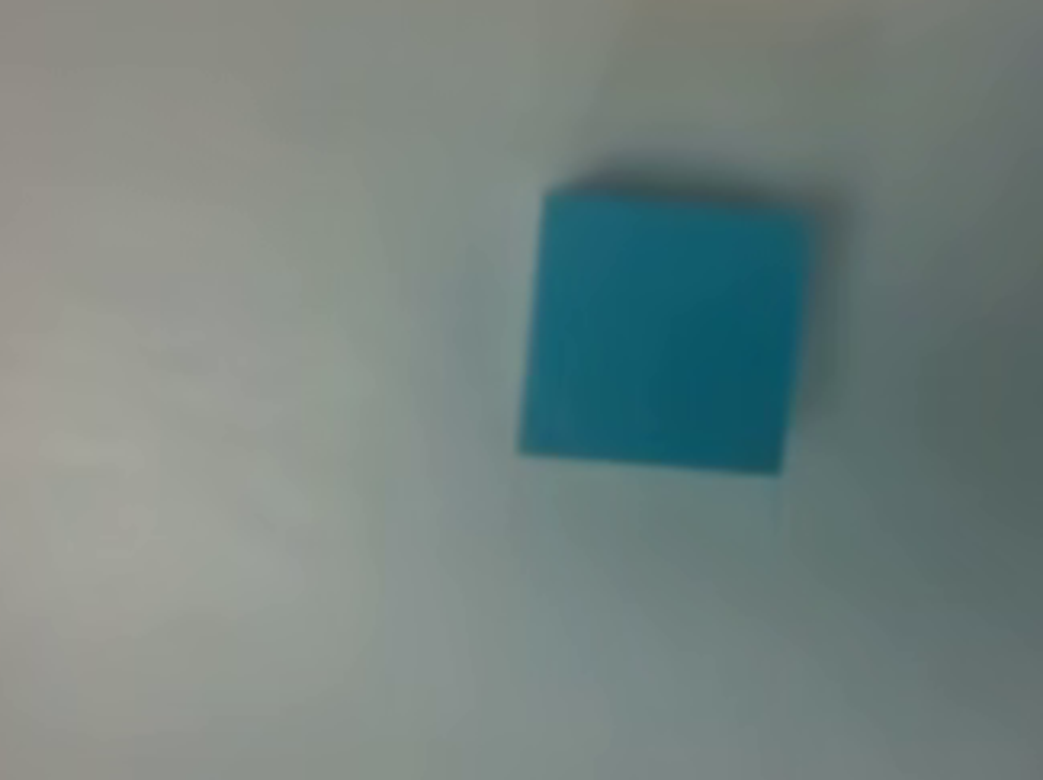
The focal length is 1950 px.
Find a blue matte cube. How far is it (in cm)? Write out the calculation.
Position in the image: (665, 300)
Endpoints: (535, 319), (797, 346)
Size in the image = sqrt((797 - 535)^2 + (346 - 319)^2) = 263 px
Actual size: about 4.0 cm
Depth = focal length * actual size / size in the image = 1950 * 4.0 / 263 = 29.7 cm
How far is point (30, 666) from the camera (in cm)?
33.2
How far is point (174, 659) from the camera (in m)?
0.333
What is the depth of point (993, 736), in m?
0.345
